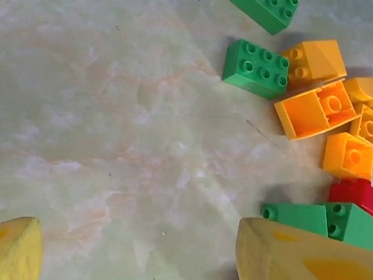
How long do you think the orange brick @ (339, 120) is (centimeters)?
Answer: 5.5 centimeters.
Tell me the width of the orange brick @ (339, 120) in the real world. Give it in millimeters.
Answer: 32 millimeters.
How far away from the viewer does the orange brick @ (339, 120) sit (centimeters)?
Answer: 27.3 centimeters.
